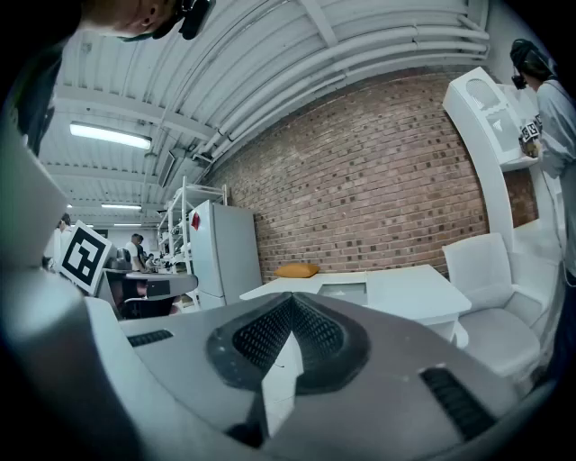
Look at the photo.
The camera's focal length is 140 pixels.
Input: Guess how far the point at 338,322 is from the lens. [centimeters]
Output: Approx. 6.3 cm
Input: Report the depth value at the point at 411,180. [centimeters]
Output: Approx. 78.2 cm
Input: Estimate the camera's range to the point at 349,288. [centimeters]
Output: Approx. 65.2 cm
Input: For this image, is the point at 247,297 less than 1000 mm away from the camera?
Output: Yes
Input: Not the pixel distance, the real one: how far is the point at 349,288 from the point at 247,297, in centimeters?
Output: Approx. 62.3 cm
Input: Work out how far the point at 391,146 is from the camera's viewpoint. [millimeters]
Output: Approx. 840 mm
